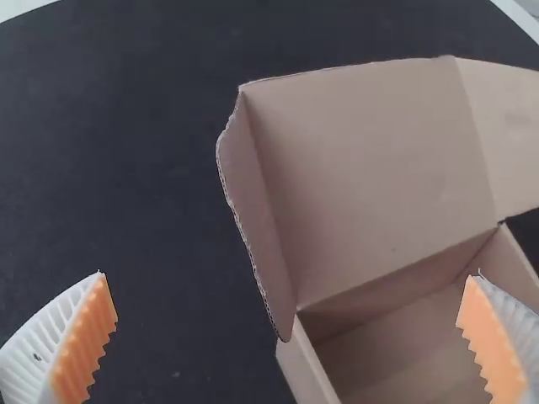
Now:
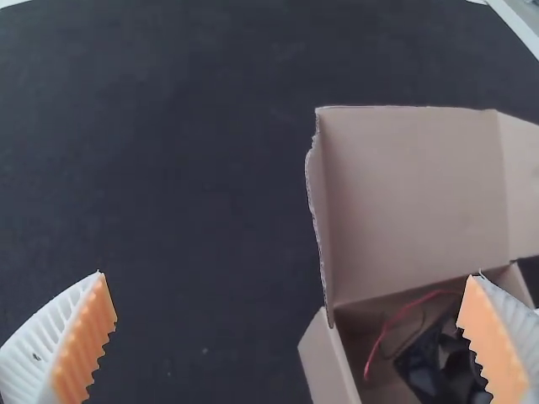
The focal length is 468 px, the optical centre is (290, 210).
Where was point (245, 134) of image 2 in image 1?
[189, 132]
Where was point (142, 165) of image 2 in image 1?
[86, 184]
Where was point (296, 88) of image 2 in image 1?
[238, 75]
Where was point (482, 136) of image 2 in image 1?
[441, 87]
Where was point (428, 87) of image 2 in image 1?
[381, 50]
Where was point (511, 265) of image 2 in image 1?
[500, 227]
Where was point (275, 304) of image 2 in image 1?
[244, 311]
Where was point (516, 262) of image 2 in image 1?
[505, 222]
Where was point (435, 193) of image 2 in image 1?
[397, 159]
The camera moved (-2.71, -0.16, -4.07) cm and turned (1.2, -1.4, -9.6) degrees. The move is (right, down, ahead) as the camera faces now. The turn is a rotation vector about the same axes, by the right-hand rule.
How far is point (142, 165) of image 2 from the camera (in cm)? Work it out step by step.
Same point in image 1: (86, 184)
Lens distortion: too large to triangulate
Estimated depth ≈ 44.0 cm
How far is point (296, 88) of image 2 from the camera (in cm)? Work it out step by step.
Same point in image 1: (238, 75)
Lens distortion: too large to triangulate
Estimated depth ≈ 54.6 cm
